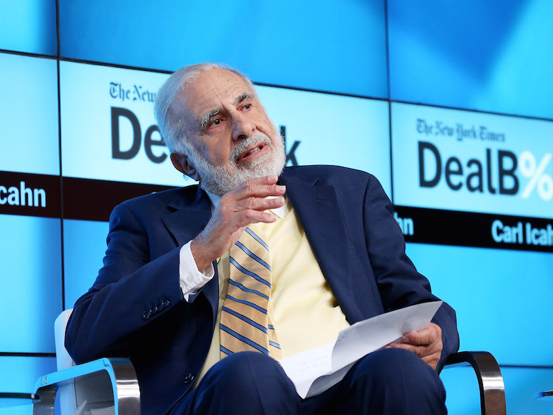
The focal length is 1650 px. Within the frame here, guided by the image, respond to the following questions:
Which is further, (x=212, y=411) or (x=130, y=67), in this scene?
(x=130, y=67)

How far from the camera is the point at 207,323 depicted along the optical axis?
12.7 ft

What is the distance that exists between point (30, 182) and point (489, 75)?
2858 millimetres

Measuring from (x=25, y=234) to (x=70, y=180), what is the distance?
33cm

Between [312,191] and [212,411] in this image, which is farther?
[312,191]

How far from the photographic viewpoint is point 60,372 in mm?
3618

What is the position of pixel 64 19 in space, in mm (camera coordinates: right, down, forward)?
(-856, -757, 6642)

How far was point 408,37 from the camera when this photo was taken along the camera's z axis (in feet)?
26.2

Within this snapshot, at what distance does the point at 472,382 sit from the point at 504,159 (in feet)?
14.6

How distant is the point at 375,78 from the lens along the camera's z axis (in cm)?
779

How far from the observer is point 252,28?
7.33 metres

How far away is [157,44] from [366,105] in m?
1.18

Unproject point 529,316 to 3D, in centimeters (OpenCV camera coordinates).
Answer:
(121, 52, 788)

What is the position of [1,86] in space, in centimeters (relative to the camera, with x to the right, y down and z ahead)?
(-105, -46, 630)

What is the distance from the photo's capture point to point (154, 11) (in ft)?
23.1

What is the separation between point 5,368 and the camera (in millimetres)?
5970

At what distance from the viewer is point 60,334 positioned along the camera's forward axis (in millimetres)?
4102

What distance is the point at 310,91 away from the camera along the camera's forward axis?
7.43 meters

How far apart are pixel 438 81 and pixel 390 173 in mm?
616

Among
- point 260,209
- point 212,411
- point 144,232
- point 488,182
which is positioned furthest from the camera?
point 488,182

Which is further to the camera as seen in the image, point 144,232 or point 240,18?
point 240,18

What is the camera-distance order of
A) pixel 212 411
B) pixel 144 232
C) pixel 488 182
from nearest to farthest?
pixel 212 411, pixel 144 232, pixel 488 182

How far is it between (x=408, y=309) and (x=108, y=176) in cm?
343
